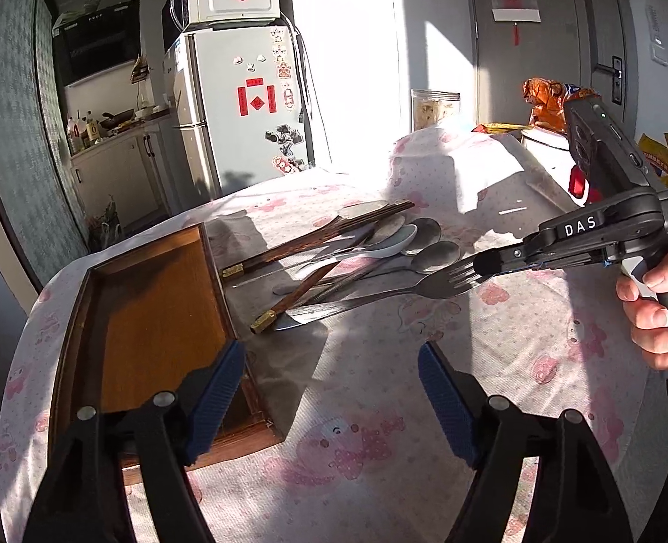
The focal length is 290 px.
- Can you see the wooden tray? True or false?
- True.
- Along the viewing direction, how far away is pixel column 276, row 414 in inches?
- Roughly 6.6 in.
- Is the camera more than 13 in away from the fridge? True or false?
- True.
